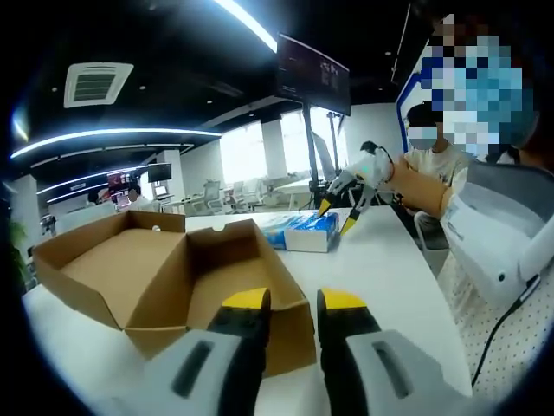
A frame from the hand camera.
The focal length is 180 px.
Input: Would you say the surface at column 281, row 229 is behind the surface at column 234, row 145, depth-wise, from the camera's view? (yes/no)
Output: No.
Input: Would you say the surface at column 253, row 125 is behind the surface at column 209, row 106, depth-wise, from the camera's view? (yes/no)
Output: Yes.
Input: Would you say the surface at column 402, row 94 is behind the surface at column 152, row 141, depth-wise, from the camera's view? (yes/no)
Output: No.
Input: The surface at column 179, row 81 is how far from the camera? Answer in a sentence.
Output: The photo places the surface at column 179, row 81 at a depth of 1.99 m.
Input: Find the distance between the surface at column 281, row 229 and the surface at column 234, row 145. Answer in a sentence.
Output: The surface at column 281, row 229 and the surface at column 234, row 145 sit about 5.19 m from each other.
